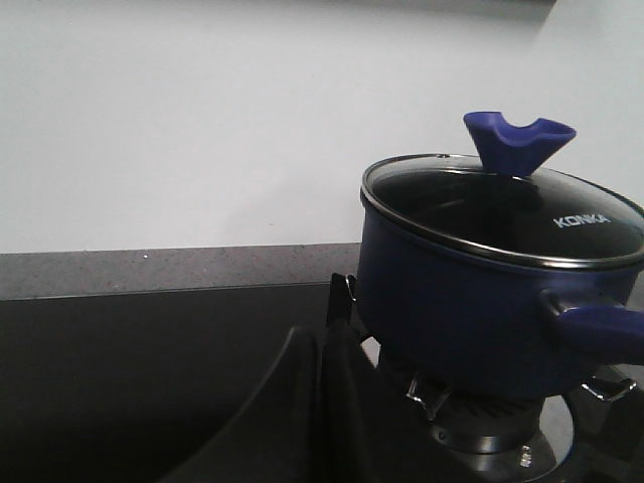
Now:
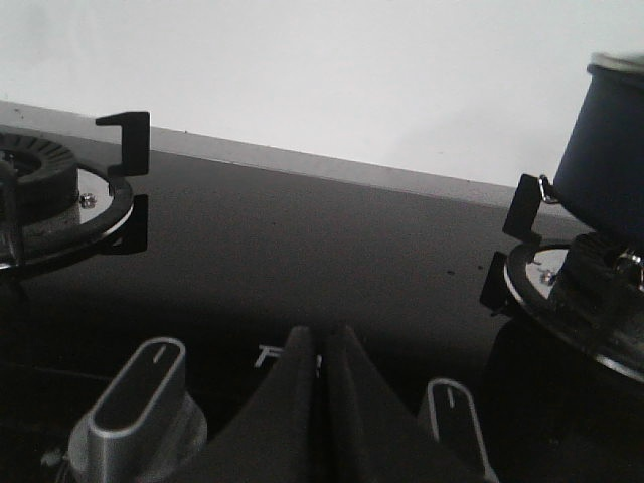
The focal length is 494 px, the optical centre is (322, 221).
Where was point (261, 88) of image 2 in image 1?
[60, 194]
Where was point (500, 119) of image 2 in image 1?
[319, 185]
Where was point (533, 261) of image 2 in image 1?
hidden
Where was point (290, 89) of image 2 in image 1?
[95, 190]
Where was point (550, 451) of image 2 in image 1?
out of view
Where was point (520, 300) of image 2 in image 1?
hidden
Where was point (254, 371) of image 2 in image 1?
out of view
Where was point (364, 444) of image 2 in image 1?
on the gripper
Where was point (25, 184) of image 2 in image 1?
out of view
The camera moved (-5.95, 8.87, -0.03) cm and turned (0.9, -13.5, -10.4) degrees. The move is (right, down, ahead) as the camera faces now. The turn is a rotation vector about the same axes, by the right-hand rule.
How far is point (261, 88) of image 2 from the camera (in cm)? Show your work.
Same point in image 1: (60, 194)
Lens distortion: small
Without the rotation = (60, 194) rotated by (-0.9, 13.5, 10.4) degrees = (202, 171)
Disparity in y = 171 − 88 = 83 px
Pixels from centre = 171 − 221 = -50 px
Depth = (focal length × move down − pixels from centre × move ahead) / disparity = (494 × 8.87 − (-50) × (-0.03)) / 83 = (4381.78 − 1.5) / 83 = 4380.28 / 83 = 52.8 cm
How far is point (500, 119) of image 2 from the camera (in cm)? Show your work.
Same point in image 1: (319, 185)
Lens distortion: small
Without the rotation = (319, 185) rotated by (-0.9, 13.5, 10.4) degrees = (443, 203)
Disparity in y = 203 − 119 = 84 px
Pixels from centre = 203 − 221 = -18 px
Depth = (focal length × move down − pixels from centre × move ahead) / disparity = (494 × 8.87 − (-18) × (-0.03)) / 84 = (4381.78 − 0.54) / 84 = 4381.24 / 84 = 52.2 cm
